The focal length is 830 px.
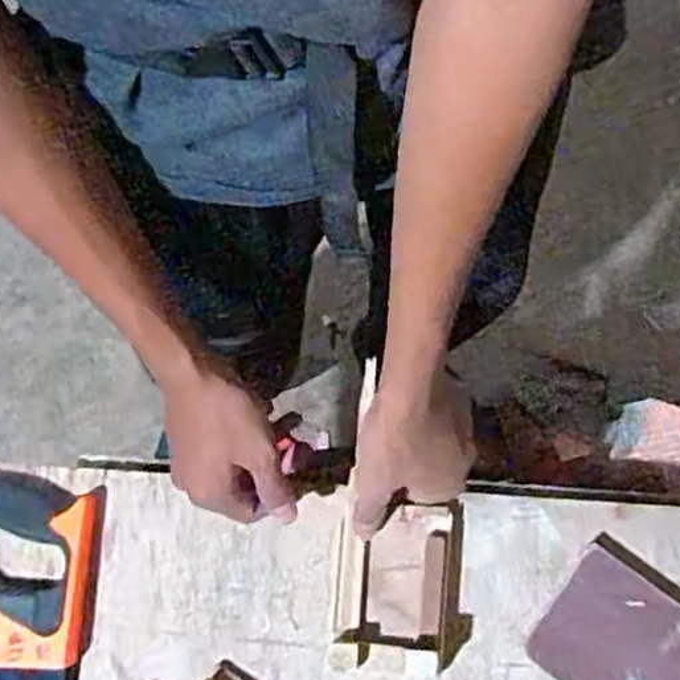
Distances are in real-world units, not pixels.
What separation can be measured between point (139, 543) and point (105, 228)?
0.892 feet

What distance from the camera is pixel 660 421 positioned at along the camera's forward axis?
0.697 metres

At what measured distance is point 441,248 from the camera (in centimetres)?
41.3

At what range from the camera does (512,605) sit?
59.5 centimetres

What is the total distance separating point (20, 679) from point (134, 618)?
0.283ft

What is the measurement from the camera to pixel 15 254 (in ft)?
4.809

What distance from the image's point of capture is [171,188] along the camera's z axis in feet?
1.662

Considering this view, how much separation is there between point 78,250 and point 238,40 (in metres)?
0.162

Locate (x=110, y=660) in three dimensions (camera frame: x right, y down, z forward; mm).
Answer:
(-165, 233, 613)

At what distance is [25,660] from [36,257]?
3.238 ft

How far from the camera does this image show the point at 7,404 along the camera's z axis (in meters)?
1.448

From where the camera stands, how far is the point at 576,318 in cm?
142.0

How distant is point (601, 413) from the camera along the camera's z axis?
1353 millimetres

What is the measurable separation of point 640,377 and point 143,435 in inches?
32.88

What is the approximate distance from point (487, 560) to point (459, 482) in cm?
8.7

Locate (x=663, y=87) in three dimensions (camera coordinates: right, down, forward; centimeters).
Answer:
(61.5, -47.7, 152.3)

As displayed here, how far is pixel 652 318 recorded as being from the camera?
1.423m

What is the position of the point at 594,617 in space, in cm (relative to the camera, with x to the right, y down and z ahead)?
(17.8, 19.2, 56.5)
